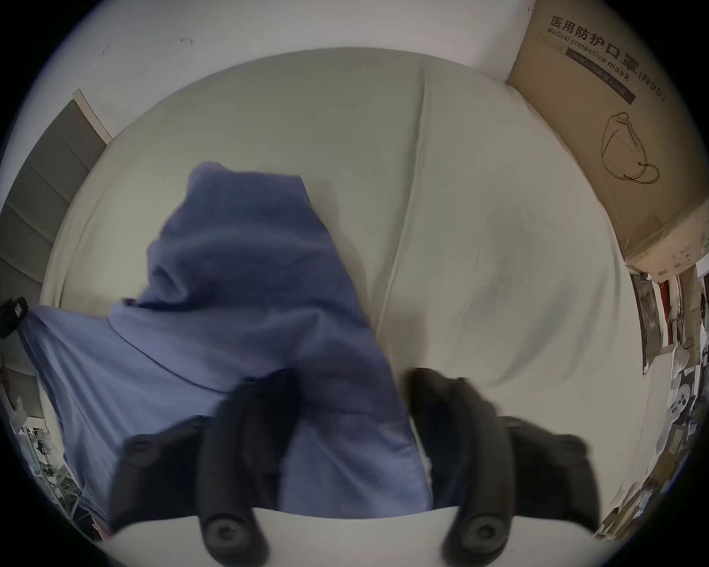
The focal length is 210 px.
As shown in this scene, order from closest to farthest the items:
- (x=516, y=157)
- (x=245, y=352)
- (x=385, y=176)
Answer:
(x=245, y=352)
(x=385, y=176)
(x=516, y=157)

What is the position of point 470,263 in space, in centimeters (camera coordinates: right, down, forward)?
(7.7, -1.3, 12.7)

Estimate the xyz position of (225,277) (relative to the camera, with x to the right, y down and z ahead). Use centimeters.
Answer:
(-8.5, -0.4, 12.3)

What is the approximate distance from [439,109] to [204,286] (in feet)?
1.005

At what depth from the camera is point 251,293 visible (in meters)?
0.125

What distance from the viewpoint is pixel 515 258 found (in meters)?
0.130

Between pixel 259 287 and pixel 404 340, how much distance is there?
93 millimetres

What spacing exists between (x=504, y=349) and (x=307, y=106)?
0.299m

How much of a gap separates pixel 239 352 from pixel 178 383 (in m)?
0.064

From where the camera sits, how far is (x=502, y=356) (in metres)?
0.109

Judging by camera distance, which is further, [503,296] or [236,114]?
[236,114]

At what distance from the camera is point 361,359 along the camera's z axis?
113 millimetres

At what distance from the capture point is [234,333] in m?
0.113

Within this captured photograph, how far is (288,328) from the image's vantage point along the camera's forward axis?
11.6cm

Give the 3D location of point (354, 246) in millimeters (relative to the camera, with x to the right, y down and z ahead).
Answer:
(0, -23, 129)

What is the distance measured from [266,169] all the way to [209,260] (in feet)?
0.289

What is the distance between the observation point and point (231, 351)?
111mm

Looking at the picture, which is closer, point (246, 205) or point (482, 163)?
point (246, 205)

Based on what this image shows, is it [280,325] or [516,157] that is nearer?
[280,325]

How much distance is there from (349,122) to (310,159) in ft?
0.223

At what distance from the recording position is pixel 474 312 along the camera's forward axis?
0.386ft

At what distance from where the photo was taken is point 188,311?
0.117 meters

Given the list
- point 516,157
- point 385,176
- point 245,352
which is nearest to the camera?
point 245,352
